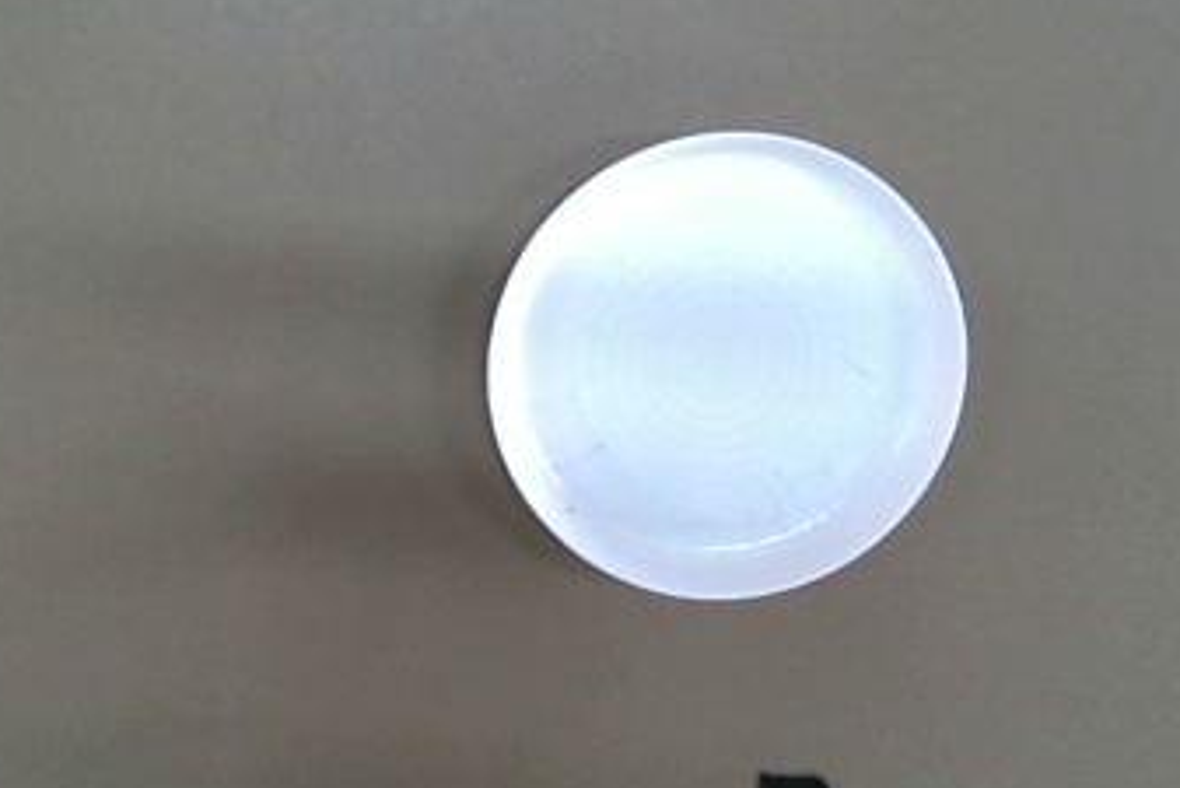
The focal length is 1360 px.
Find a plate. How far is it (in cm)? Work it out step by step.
Pixel: (726, 334)
Opposite edges: (488, 365), (964, 365)
Size in the image = 964 - 488 = 476 px
True size: about 18.7 cm
Distance = focal length * true size / size in the image = 1360 * 18.7 / 476 = 53.4 cm
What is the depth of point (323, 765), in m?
0.573
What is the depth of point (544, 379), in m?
0.536
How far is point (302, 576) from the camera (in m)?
0.556
